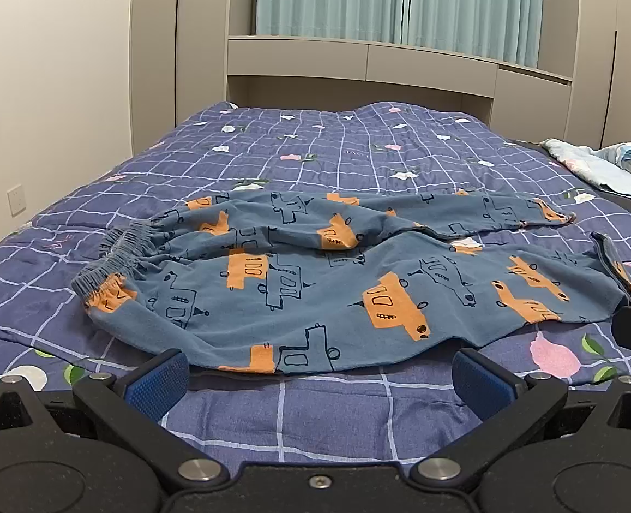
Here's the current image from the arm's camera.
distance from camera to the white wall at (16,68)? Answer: 106.8 centimeters.
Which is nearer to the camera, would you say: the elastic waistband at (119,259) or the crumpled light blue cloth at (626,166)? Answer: The elastic waistband.
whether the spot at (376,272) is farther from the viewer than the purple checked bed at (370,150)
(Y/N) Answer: N.
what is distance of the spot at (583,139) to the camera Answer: 189.2 centimeters.
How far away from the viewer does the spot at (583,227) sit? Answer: 53.8 centimeters.
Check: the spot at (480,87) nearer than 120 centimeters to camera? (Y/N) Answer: N.
